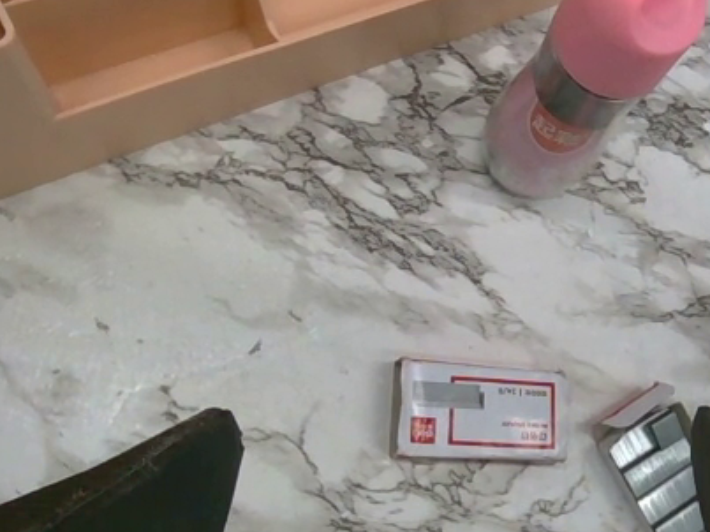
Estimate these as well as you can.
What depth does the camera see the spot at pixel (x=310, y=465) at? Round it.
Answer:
30 cm
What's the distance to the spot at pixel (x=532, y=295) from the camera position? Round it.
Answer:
33 cm
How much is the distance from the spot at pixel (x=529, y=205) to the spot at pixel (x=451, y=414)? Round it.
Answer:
11 cm
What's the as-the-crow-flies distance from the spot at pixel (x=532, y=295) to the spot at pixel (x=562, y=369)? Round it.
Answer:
3 cm
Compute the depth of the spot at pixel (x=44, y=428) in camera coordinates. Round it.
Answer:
29 cm
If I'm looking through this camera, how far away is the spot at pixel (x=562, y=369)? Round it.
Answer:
32 cm
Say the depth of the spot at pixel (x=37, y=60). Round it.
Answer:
30 cm
